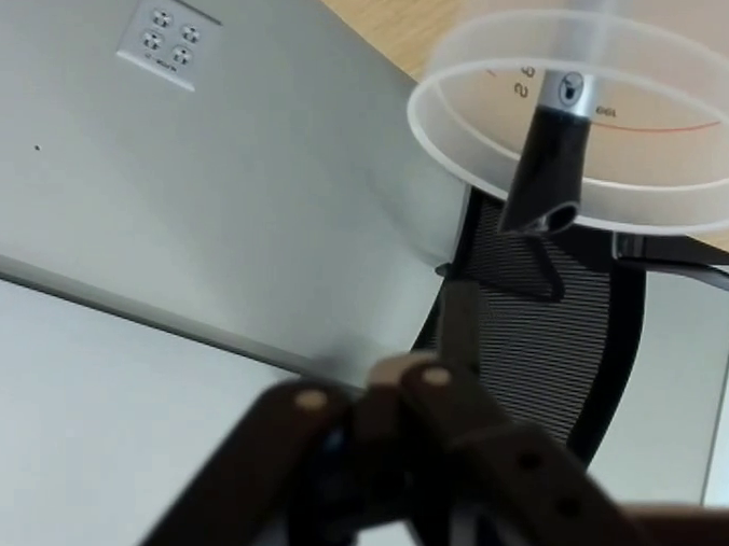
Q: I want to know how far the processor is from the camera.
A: I don't see the processor anywhere in the frame.
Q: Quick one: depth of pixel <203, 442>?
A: about 1.24 metres
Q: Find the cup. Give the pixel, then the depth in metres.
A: <689, 45>, 0.14 metres
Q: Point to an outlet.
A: <168, 37>
